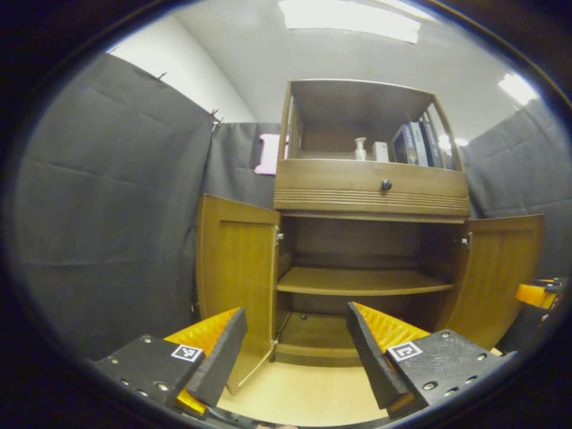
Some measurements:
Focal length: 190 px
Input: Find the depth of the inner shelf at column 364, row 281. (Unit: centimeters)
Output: The depth is 52.8 centimeters.
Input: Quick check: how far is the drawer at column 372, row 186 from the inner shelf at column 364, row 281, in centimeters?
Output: About 33.5 centimeters, straight-line.
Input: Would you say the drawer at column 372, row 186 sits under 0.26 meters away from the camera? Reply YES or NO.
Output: NO
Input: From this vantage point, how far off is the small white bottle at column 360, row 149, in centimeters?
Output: I'd say 68.1 centimeters.
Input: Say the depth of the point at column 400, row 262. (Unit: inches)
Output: 28.3 inches or so.
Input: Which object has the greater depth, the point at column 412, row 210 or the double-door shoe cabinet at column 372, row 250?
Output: The double-door shoe cabinet at column 372, row 250 is farther.
